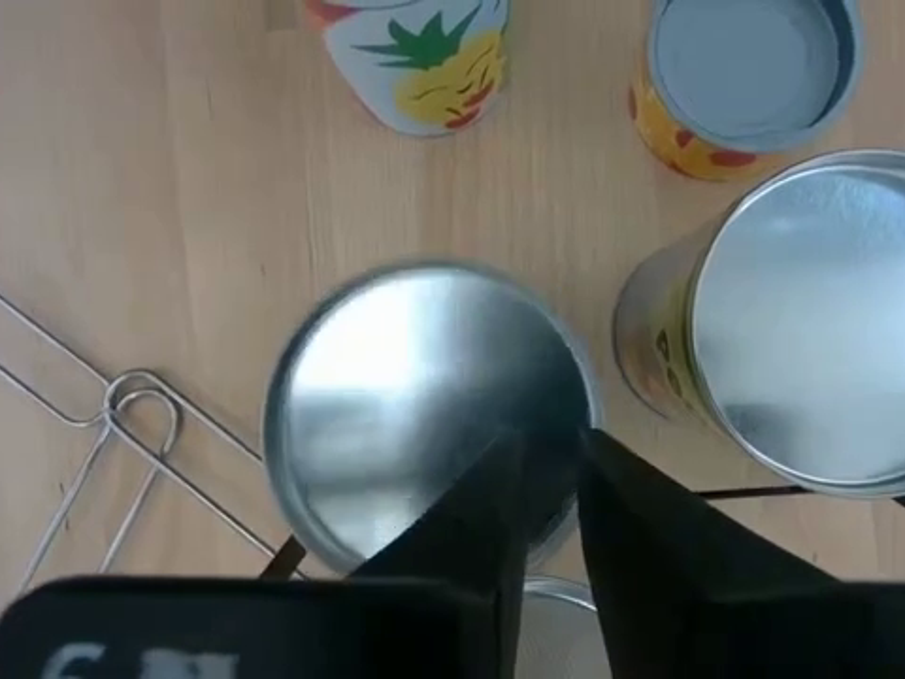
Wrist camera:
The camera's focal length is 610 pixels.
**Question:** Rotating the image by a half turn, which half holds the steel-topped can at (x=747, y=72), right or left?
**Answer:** left

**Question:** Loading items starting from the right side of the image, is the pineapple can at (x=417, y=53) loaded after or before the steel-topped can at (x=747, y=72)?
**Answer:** after

